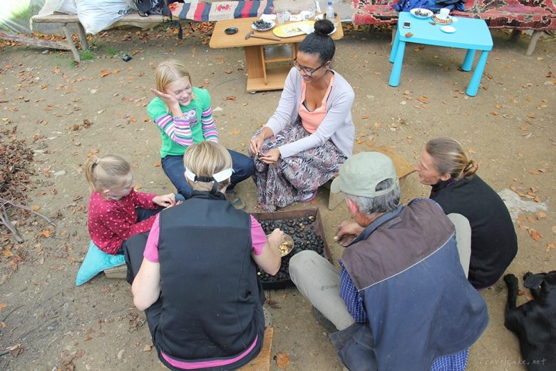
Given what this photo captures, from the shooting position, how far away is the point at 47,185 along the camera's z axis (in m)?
4.45

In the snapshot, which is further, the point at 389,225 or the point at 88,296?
the point at 88,296

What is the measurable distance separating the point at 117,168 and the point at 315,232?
186cm

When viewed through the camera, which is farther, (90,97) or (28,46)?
(28,46)

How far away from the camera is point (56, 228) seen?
391cm

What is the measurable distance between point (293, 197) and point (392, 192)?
1961 mm

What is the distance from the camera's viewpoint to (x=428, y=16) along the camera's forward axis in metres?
5.88

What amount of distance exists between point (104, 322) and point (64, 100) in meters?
4.44

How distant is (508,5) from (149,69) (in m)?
6.64

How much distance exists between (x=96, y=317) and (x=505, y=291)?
11.6ft

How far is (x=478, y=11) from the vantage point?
6430mm

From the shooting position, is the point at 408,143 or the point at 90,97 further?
the point at 90,97

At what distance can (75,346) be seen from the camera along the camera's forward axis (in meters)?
2.93

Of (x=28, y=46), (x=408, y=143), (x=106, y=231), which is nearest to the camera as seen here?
(x=106, y=231)

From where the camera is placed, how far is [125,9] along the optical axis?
6816mm

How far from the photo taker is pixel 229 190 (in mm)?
4203

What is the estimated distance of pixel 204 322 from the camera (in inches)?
75.5

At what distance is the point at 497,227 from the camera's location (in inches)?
103

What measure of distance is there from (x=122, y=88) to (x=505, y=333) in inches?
249

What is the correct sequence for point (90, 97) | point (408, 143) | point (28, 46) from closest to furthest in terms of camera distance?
point (408, 143) < point (90, 97) < point (28, 46)

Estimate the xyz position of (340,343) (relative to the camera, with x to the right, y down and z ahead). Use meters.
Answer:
(0.39, 0.99, 2.26)

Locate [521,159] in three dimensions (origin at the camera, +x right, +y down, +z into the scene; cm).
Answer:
(303, -32, 450)

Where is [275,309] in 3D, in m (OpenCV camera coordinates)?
(-0.02, 1.07, 3.12)
